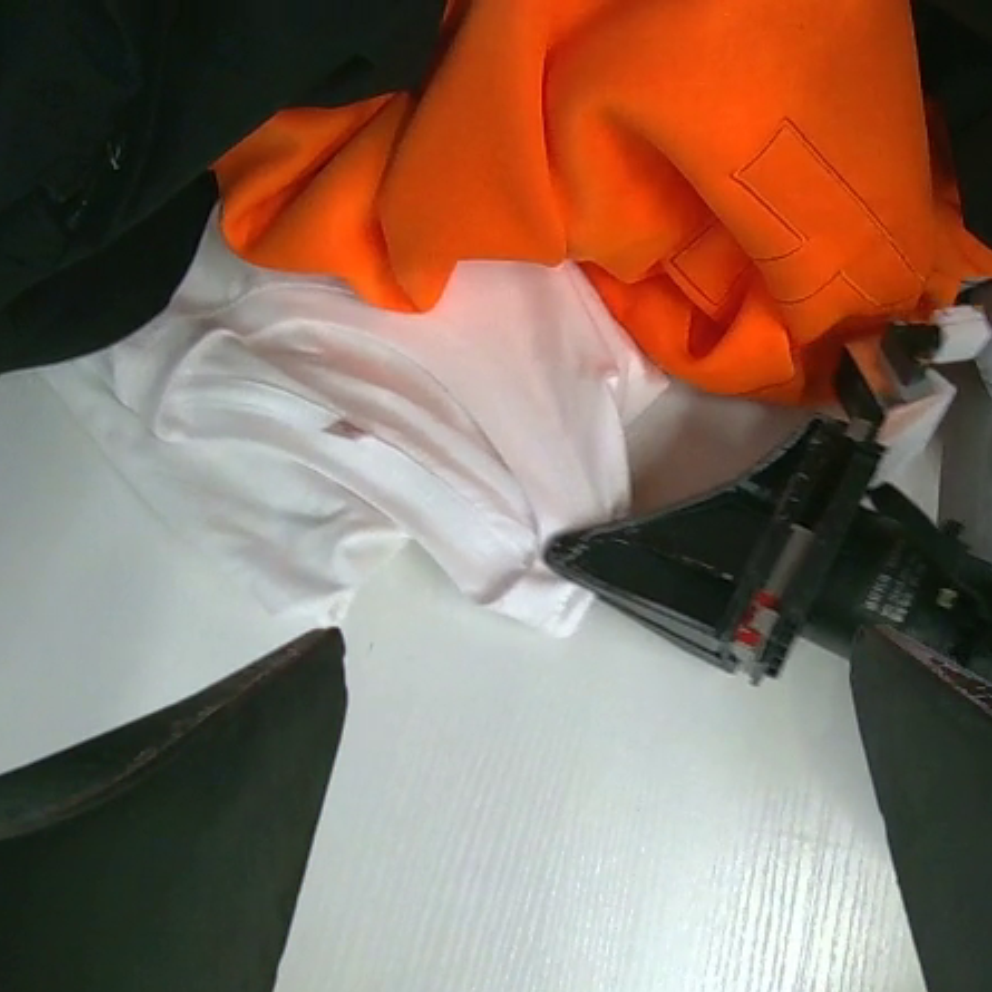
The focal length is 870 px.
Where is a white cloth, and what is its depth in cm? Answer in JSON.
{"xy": [310, 429], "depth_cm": 33.3}
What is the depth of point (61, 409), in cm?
35.6
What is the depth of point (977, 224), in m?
0.302
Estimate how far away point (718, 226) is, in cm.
35.1
